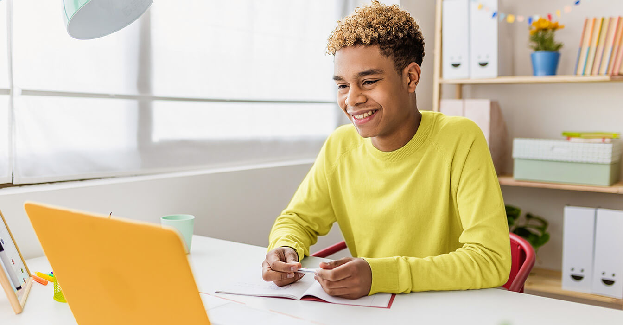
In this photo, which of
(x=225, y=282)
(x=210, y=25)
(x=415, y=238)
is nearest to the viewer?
(x=225, y=282)

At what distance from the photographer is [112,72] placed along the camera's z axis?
158 cm

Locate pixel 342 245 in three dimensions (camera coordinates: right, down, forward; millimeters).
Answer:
(95, 255, 1542)

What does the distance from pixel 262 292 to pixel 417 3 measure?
84.7 inches

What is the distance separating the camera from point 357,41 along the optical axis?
1256 mm

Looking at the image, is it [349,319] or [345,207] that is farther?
[345,207]

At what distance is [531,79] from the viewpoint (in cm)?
237

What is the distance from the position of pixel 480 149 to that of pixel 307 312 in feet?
2.07

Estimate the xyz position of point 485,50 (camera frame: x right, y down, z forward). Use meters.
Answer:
(0.86, -0.55, 2.47)

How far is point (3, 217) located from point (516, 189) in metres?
2.48

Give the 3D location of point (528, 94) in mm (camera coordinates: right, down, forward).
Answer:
(1156, -364, 2682)

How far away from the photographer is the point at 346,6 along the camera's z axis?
2.66 metres

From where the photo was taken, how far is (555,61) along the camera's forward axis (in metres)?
2.38

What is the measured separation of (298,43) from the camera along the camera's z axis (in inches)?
93.3

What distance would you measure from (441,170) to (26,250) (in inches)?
43.0

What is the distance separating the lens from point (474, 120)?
2.50 m

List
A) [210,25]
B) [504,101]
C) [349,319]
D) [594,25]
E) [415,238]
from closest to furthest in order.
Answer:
[349,319] → [415,238] → [210,25] → [594,25] → [504,101]

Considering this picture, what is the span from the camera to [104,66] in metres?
1.56

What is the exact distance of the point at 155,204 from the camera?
159cm

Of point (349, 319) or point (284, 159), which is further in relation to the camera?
point (284, 159)

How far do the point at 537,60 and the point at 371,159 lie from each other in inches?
56.7

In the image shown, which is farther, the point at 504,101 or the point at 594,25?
the point at 504,101

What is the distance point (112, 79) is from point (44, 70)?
0.21 metres
